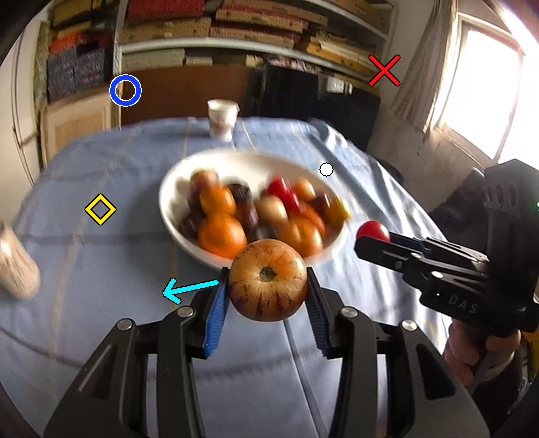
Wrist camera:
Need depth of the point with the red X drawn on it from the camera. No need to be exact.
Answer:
1.18 m
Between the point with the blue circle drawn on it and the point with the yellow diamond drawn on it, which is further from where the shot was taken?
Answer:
the point with the blue circle drawn on it
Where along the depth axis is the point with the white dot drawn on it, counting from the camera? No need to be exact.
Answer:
0.45 m
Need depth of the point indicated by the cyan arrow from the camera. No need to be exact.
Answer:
0.19 m
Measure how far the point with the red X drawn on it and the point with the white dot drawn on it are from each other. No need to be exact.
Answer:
1.60 m
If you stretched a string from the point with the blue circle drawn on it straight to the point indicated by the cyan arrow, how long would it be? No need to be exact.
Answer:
1.28 m
